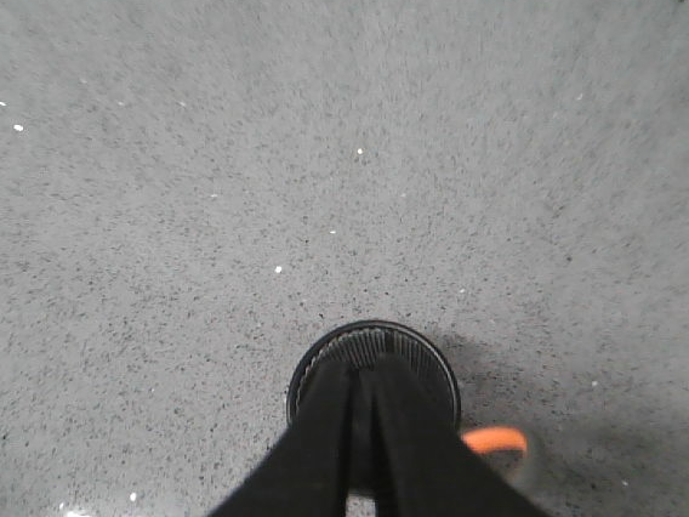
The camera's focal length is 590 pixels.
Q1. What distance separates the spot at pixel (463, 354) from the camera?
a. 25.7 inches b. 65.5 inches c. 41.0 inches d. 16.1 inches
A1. d. 16.1 inches

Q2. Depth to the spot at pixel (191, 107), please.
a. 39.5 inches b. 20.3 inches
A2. b. 20.3 inches

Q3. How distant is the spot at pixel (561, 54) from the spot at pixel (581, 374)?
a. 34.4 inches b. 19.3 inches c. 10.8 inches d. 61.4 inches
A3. c. 10.8 inches

